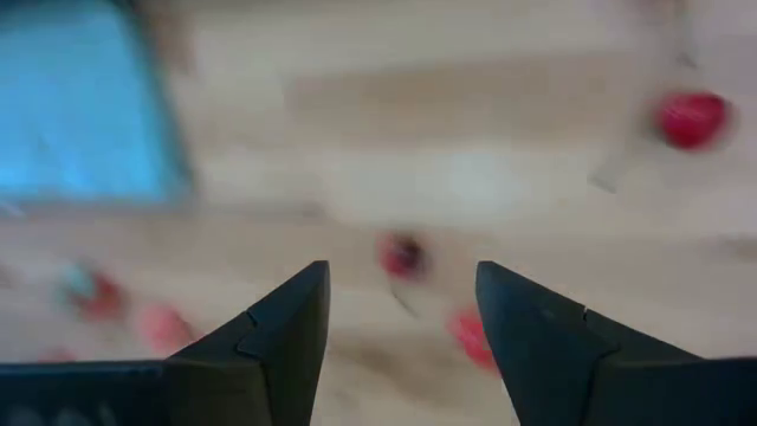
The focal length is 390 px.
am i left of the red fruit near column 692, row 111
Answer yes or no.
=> Yes
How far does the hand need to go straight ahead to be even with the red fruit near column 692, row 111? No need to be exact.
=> About 6 centimetres, forward only.
